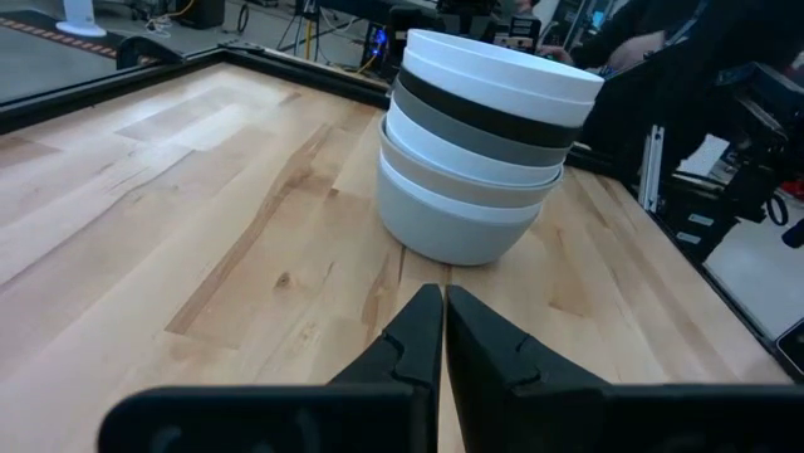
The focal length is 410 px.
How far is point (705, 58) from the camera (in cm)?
63.7
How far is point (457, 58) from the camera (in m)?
0.246
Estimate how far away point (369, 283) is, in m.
0.279
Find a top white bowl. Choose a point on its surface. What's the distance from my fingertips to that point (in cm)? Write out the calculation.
Where the fingertips would meet: pixel (443, 301), depth ≈ 11.0 cm
Top white bowl: pixel (495, 63), depth ≈ 23.7 cm
Ahead = object depth - fingertip depth = 23.7 - 11.0 = 12.7 cm
Right of the fingertips ≈ 4.3 cm
Down from the fingertips ≈ -11.7 cm
Distance = √(ahead² + right² + down²) = √(12.7² + 4.3² + (-11.7)²) = 17.8 cm
